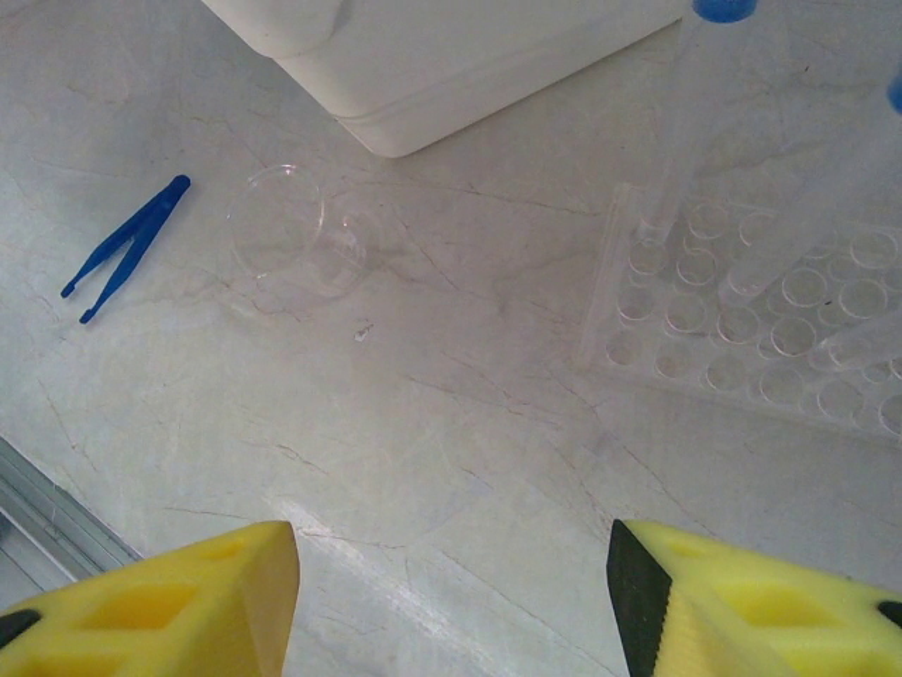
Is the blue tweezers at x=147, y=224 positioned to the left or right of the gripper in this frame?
That's left.

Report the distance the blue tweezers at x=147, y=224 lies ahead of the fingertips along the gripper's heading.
Approx. 25.7 centimetres.

